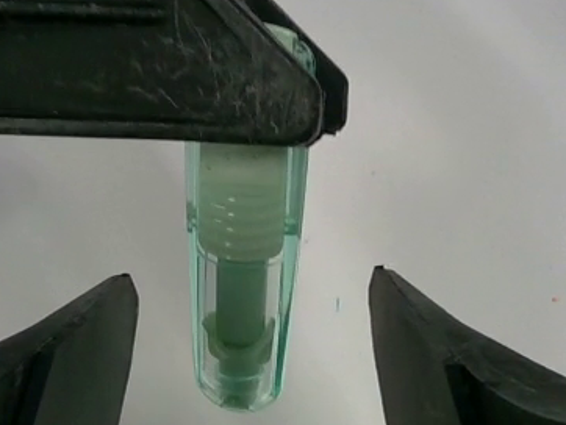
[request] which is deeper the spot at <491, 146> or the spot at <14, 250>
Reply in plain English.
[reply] The spot at <14, 250>.
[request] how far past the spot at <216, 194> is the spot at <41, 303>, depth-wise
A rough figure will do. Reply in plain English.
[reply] About 238 mm.
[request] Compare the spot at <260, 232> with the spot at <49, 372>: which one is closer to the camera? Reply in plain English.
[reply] That would be the spot at <49, 372>.
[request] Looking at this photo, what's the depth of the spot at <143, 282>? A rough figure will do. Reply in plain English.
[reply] I'd estimate 348 mm.
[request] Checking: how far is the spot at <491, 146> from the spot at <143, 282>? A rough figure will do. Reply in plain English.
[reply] About 200 mm apart.
